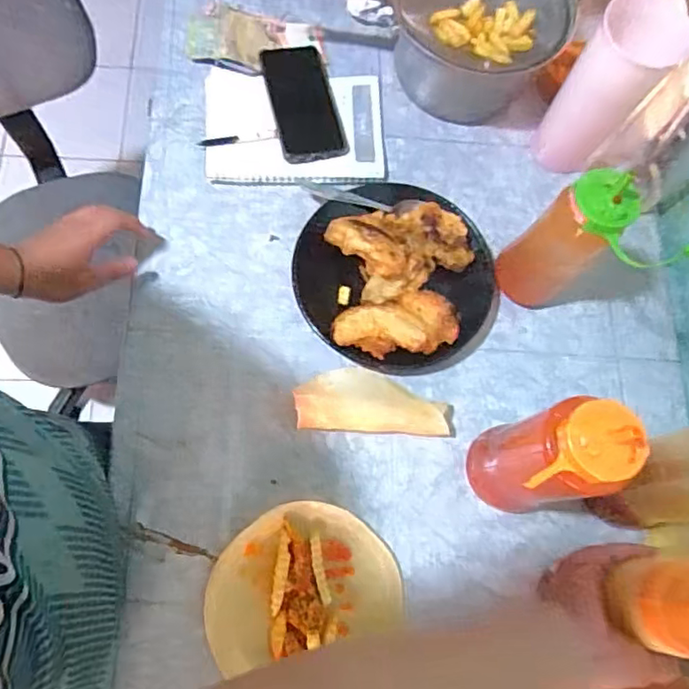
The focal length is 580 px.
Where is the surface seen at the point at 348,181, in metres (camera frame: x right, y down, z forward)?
(0.004, -0.191, 0.693)

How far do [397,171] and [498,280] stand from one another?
0.183 m

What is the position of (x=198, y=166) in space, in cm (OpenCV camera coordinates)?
(-17.1, -20.8, 68.3)

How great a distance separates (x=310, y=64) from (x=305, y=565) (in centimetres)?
59.7

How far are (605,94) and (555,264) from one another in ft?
0.636

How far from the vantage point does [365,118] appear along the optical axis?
0.723m

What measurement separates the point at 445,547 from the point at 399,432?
0.123m

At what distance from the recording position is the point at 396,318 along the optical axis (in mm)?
604

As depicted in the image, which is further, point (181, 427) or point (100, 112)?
point (100, 112)

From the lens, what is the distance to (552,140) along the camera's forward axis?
72.1 centimetres

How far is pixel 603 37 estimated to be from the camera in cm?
58.2

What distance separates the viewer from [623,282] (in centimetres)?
70.3

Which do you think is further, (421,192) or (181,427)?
(421,192)

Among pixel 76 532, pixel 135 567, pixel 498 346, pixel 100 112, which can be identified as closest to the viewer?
pixel 76 532

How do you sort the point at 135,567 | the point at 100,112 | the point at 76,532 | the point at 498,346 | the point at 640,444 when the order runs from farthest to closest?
1. the point at 100,112
2. the point at 498,346
3. the point at 135,567
4. the point at 640,444
5. the point at 76,532

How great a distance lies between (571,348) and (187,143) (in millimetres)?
509

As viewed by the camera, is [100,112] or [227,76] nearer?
[227,76]

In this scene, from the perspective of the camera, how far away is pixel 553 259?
0.599 m

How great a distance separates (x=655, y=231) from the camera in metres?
0.719

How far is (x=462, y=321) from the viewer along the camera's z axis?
0.650 m

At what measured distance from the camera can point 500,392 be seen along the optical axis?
2.110ft

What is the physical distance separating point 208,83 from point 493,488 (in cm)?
57.3

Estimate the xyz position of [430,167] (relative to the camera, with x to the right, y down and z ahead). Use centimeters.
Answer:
(10.4, -21.4, 71.9)
